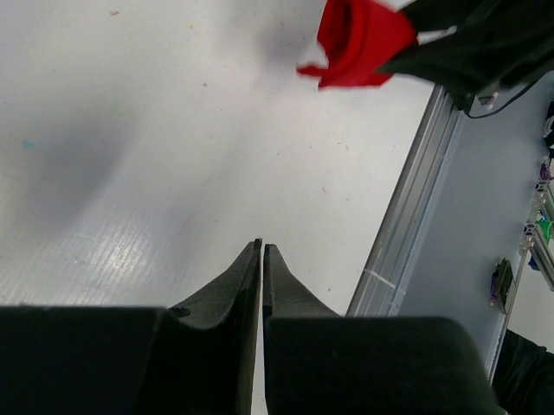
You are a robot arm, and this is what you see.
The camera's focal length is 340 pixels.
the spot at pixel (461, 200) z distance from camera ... 570 mm
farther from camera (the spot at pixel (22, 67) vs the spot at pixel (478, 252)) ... the spot at pixel (478, 252)
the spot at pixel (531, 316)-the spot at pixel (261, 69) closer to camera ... the spot at pixel (261, 69)
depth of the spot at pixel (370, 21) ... 197 mm
